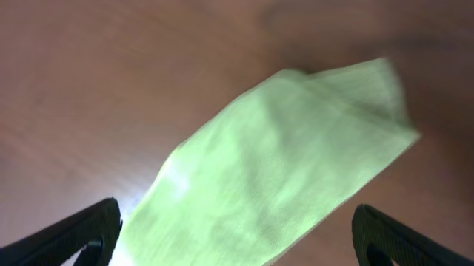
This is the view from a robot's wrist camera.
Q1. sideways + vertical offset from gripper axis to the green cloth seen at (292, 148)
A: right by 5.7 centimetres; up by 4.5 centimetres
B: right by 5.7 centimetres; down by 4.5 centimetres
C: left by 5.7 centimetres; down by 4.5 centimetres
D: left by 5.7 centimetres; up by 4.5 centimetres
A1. B

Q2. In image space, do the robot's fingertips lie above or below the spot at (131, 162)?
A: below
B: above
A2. A

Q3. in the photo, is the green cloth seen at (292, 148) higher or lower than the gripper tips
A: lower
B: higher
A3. B

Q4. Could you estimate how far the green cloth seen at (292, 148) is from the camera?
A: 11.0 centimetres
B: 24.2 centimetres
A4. B

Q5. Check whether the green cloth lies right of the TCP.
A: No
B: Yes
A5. B

